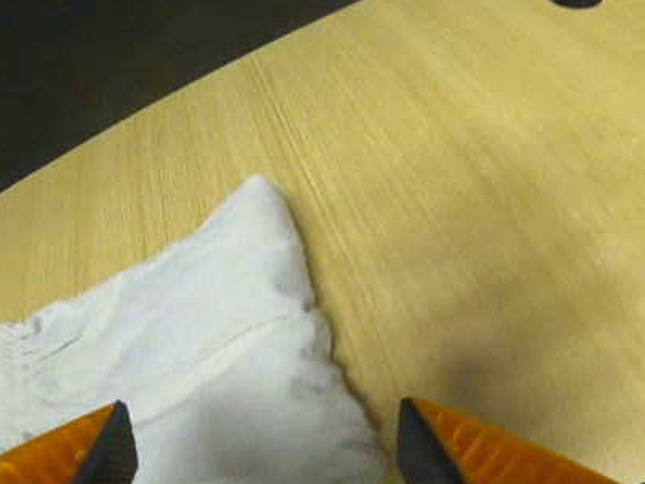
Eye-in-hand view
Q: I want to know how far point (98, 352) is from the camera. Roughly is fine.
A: It's 0.32 m away.
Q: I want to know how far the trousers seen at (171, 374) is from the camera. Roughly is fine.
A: It's 0.27 m away.
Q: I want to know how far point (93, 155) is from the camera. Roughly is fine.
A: It's 0.49 m away.
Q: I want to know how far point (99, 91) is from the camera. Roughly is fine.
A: It's 0.46 m away.
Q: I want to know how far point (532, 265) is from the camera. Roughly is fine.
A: It's 0.28 m away.
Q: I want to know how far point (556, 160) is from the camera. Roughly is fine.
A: It's 0.31 m away.
